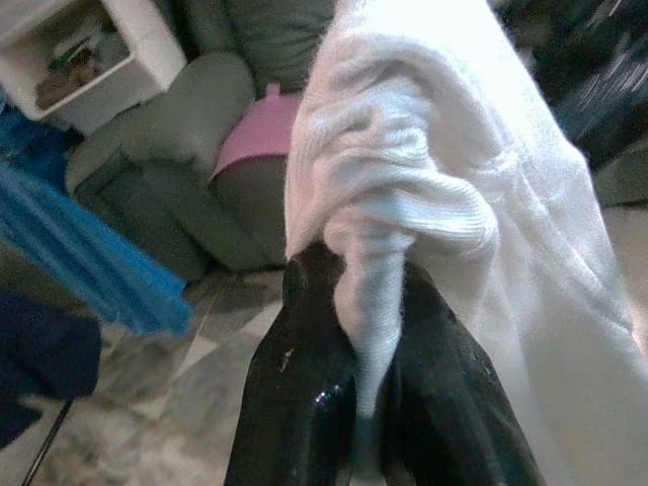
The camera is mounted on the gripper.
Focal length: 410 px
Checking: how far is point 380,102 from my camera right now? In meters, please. roughly 0.071 m
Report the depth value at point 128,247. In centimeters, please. roughly 83.5 cm
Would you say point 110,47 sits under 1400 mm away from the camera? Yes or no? yes
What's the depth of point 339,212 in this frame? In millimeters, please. roughly 70 mm
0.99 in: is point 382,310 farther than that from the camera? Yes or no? yes
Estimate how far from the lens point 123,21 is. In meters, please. roughly 0.983 m
